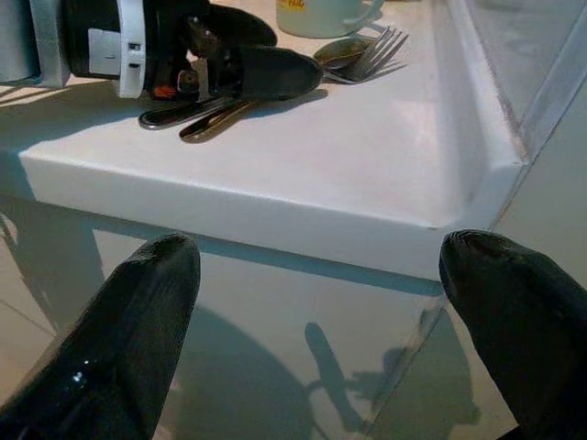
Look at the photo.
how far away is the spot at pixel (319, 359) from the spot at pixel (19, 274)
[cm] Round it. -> 29 cm.
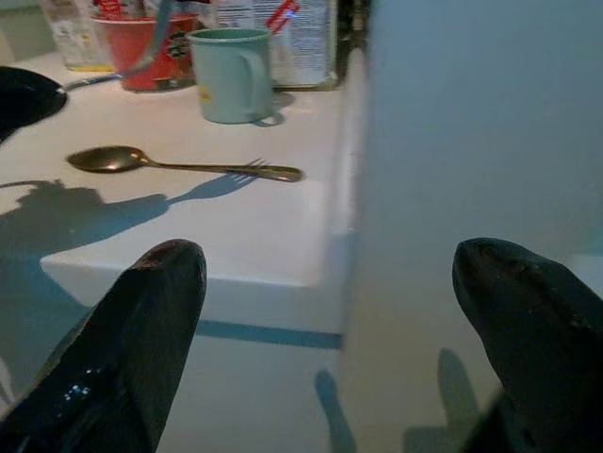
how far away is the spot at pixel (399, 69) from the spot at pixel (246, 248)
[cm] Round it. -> 13 cm.
